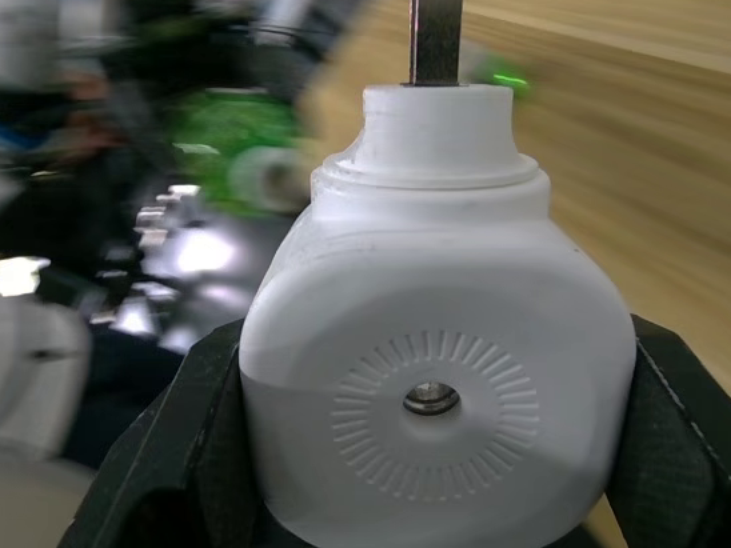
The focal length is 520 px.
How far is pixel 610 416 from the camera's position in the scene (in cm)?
7.4

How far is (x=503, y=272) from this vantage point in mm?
66

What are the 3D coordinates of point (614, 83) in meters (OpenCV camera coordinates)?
(0.176, -0.134, 0.359)

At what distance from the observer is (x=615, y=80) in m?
0.359

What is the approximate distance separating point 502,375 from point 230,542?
43 millimetres

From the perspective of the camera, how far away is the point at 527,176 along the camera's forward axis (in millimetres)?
72

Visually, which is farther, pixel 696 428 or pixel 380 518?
pixel 380 518

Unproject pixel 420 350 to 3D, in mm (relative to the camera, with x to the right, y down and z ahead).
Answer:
(8, 10, 71)

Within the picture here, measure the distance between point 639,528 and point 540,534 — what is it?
15mm

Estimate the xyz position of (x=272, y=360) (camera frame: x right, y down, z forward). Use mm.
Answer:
(-12, 12, 70)

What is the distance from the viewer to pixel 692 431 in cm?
6.0

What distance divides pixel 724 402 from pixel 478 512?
38 mm

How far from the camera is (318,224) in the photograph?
0.251 ft

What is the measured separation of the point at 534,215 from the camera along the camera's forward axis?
73 millimetres

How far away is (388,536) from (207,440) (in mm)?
36

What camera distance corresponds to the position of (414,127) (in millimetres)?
68

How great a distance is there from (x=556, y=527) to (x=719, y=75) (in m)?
0.332

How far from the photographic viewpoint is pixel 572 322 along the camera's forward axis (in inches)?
2.70

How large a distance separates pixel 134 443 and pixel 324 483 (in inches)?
1.13
